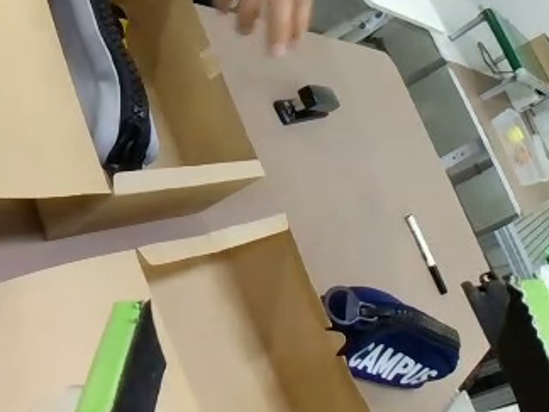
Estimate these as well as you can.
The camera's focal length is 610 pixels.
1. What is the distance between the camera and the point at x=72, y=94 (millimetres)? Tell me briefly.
The point at x=72, y=94 is at a depth of 397 mm.
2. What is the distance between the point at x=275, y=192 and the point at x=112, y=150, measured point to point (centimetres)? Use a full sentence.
A straight line from the point at x=275, y=192 to the point at x=112, y=150 would be 30.3 cm long.
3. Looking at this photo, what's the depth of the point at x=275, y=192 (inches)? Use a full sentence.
The point at x=275, y=192 lies at roughly 27.5 in from the camera.
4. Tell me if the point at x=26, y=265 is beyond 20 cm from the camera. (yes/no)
Yes.
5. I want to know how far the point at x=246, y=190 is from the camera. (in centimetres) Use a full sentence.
The point at x=246, y=190 lies at roughly 65.9 cm from the camera.
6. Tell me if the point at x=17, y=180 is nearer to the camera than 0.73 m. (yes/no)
Yes.
